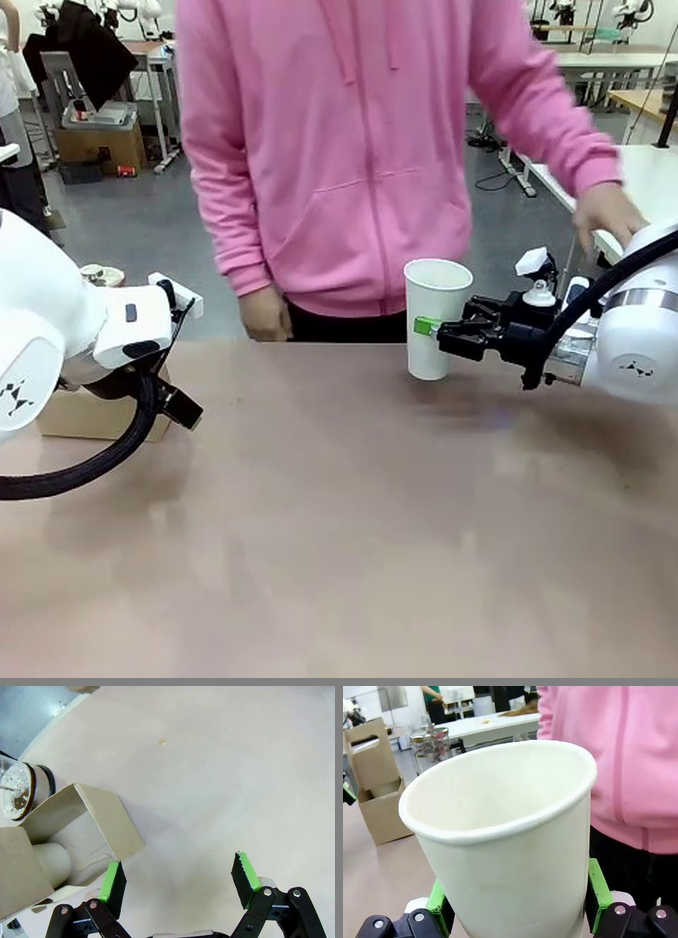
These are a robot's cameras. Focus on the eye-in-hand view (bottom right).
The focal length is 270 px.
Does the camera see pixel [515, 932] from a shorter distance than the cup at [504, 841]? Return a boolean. false
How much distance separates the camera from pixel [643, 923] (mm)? 92 mm
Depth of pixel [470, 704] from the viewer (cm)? 515.2 cm
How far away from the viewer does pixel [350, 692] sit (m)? 4.835 m
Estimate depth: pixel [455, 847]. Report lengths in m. 0.077 m
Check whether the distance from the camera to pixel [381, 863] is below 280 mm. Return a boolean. false
